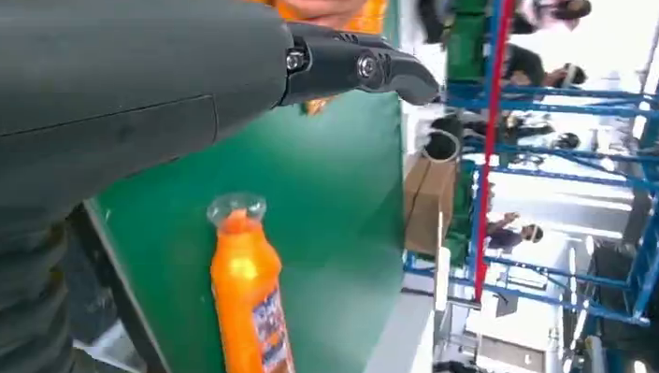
At what distance from the camera does the spot at pixel (250, 296) appear (cm)? Answer in JSON.
=> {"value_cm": 43.6}
i need the depth for the spot at pixel (250, 238)
Measure in cm. Answer in JSON.
=> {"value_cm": 43.7}
Camera distance of the spot at pixel (259, 263) (cm)? Answer in JSON.
=> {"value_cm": 43.9}
Need depth of the spot at pixel (210, 208) from the camera. Measure in cm. Answer in JSON.
=> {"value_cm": 43.8}
In this picture, how far from the camera is the spot at pixel (237, 323) (cm)? Answer in JSON.
=> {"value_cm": 44.6}
Can you tell how far the spot at pixel (228, 207) is from the camera (cm)? Answer in JSON.
=> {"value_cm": 44.0}
